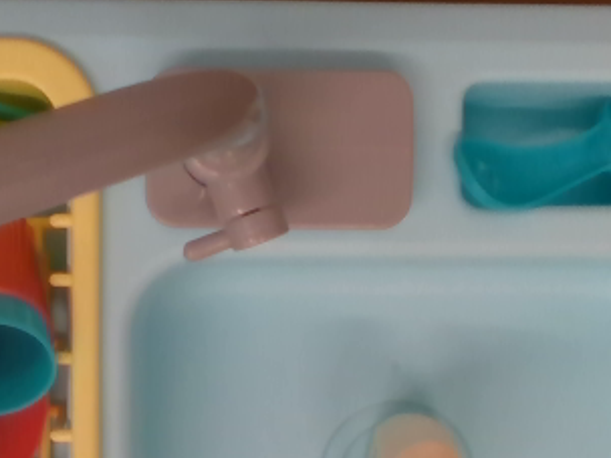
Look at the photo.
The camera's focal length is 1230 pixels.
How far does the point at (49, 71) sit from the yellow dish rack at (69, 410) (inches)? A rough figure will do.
Around 4 in, point to point.
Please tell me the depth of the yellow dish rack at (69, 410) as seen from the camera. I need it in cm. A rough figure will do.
39 cm or so.
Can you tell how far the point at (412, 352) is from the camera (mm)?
I'd estimate 463 mm.
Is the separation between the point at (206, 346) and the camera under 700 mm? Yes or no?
Yes
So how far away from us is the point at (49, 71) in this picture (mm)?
Looks like 390 mm.
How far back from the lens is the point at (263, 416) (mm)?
Close to 458 mm.
